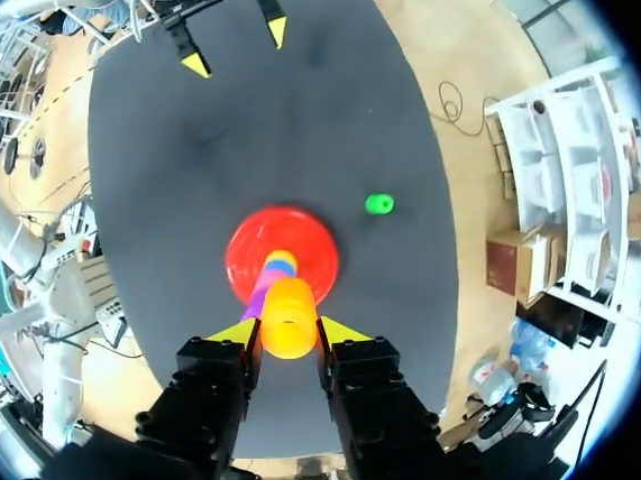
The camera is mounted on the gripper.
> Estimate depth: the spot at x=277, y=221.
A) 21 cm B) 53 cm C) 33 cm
C
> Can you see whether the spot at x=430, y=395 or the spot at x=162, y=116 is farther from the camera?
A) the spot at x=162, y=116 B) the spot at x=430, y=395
B
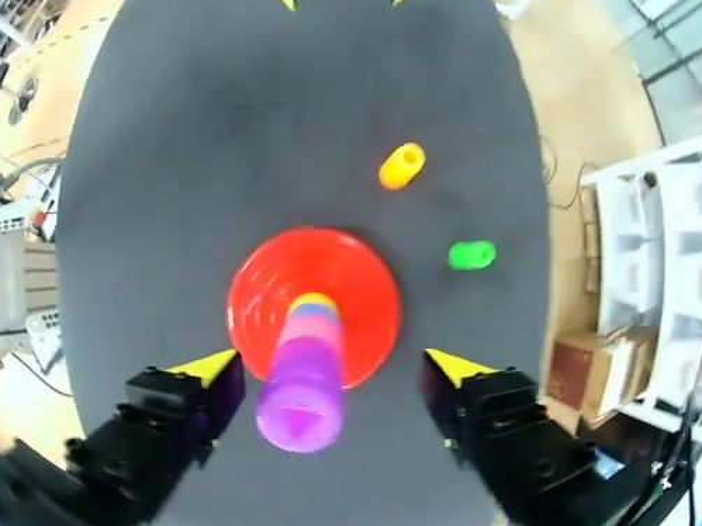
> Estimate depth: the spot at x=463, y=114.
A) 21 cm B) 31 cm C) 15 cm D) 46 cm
B
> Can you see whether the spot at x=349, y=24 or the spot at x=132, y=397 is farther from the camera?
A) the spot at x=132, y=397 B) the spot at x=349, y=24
B
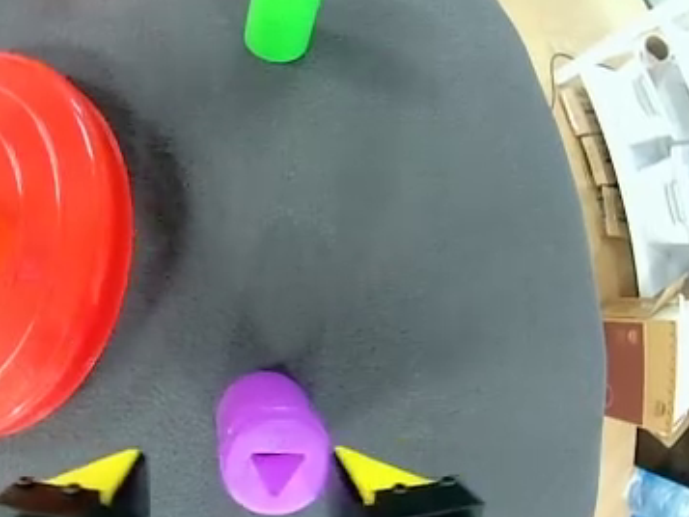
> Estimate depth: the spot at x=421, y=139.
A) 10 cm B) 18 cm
B
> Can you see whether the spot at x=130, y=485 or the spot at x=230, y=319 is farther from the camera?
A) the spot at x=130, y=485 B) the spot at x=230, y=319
B
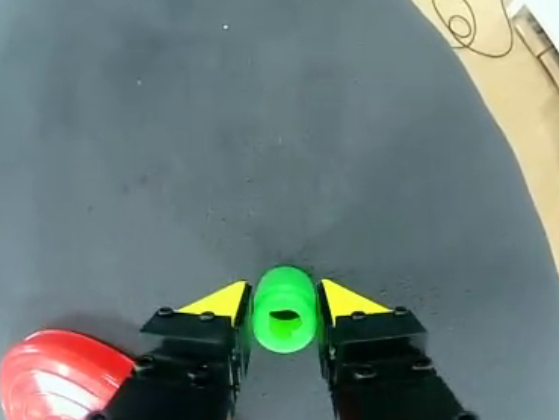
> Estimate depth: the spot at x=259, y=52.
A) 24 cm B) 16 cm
B
